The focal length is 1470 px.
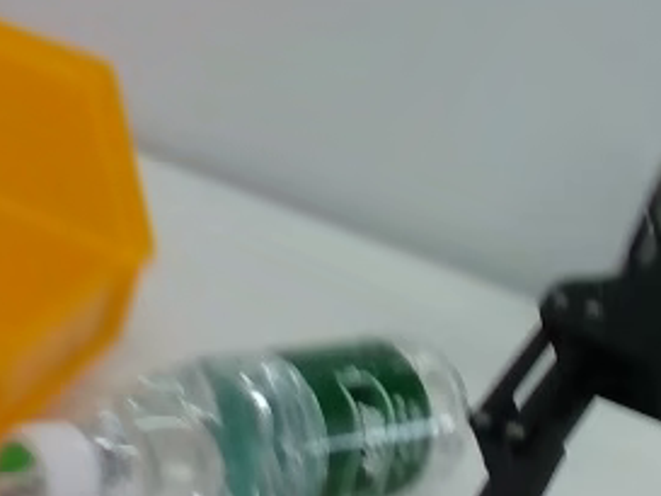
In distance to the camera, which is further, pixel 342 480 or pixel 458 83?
pixel 458 83

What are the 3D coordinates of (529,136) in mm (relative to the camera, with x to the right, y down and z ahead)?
(110, -62, 815)

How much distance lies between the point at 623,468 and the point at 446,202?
242mm

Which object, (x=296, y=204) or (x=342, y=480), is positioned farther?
(x=296, y=204)

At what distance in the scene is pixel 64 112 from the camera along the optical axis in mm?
517

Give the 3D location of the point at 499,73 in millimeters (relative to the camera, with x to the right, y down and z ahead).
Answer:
(93, -95, 807)

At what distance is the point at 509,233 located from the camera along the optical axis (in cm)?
83.3

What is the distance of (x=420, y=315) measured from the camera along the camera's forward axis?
0.733m

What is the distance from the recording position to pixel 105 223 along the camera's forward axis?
52.3cm

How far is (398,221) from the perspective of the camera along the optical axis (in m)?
0.842

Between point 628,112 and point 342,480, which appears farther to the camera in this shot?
point 628,112

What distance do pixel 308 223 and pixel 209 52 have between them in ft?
0.371

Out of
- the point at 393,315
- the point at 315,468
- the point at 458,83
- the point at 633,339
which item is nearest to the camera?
the point at 633,339

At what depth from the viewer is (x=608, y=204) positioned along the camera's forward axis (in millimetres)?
820

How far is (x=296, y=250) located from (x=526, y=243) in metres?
0.143

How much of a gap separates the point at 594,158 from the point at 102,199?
1.214 feet

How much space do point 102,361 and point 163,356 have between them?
0.030 metres

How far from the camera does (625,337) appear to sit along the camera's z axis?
1.174 ft

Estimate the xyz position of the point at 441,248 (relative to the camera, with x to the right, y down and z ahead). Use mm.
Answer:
(64, 0, 842)

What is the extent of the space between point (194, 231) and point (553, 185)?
0.207 m

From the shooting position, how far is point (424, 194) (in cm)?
83.5

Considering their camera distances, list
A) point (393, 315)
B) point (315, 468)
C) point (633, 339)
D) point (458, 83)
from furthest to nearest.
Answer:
point (458, 83) > point (393, 315) > point (315, 468) > point (633, 339)

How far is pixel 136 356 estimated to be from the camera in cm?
59.1
